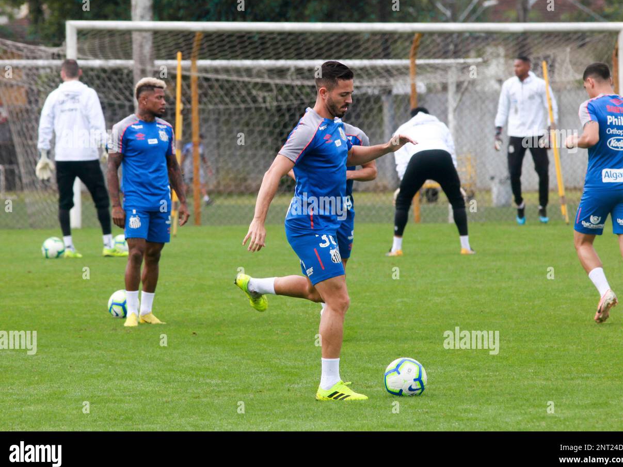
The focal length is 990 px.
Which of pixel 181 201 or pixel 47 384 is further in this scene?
pixel 181 201

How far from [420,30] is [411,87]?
44.2 inches

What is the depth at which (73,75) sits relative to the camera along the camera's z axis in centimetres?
1380

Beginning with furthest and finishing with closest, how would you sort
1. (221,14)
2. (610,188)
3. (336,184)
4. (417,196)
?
(221,14), (417,196), (610,188), (336,184)

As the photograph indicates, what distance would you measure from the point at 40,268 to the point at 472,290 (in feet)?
18.5

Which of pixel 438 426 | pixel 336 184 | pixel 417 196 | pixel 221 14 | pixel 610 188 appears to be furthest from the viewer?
pixel 221 14

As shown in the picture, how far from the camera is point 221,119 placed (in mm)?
24822

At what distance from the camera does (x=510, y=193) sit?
22.3m

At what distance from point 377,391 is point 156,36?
17223 mm

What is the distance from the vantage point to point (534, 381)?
19.8 ft

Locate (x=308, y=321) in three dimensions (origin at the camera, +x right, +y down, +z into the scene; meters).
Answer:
(-0.02, 0.77, 8.66)

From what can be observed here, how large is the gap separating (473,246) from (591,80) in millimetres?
6194

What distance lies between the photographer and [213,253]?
1398 centimetres

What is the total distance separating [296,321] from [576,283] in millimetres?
3512

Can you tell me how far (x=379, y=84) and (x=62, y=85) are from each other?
383 inches

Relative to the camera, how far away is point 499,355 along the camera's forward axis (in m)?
6.91

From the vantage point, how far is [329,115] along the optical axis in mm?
6029

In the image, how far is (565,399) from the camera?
18.1 ft

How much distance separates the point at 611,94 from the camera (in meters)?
8.29

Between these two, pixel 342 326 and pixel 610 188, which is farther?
pixel 610 188

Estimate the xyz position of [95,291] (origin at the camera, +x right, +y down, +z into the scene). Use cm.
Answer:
(-231, 62, 1055)

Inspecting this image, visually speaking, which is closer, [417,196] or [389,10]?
[417,196]

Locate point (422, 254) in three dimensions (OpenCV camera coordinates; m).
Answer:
(1.50, 0.29, 13.31)
